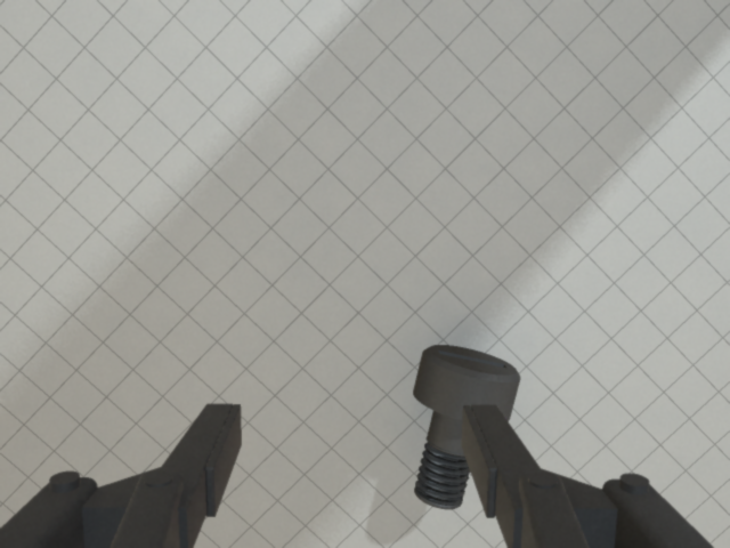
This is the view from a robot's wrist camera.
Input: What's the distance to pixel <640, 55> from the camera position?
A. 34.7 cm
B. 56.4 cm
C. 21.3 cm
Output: C
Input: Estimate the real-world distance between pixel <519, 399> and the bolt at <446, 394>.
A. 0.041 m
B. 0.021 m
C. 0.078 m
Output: A
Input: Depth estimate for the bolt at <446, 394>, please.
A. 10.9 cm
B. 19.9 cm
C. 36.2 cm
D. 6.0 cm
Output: B
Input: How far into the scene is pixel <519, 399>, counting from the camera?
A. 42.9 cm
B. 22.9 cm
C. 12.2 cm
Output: B
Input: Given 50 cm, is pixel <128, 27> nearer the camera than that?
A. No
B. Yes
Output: B
